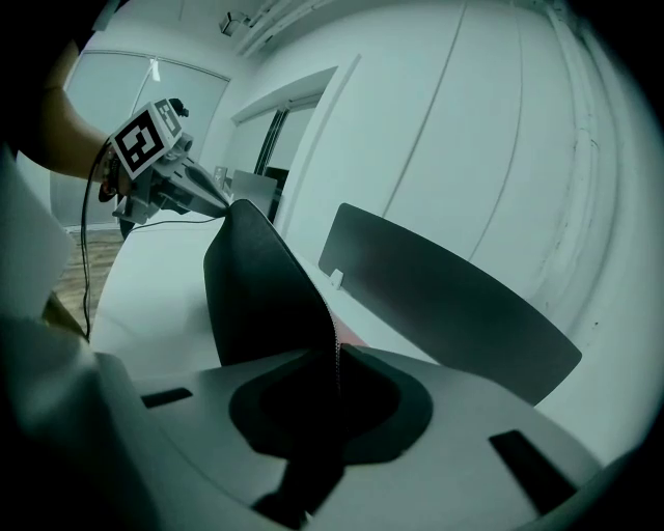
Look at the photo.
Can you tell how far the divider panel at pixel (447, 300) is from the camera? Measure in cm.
31.1 centimetres
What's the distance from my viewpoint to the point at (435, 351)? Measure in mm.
334 millimetres
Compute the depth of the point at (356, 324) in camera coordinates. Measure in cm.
38.4 centimetres
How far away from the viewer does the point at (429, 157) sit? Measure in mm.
397 millimetres
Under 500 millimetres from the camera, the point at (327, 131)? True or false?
false
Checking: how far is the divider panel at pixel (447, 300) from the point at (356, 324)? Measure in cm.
22.7 centimetres
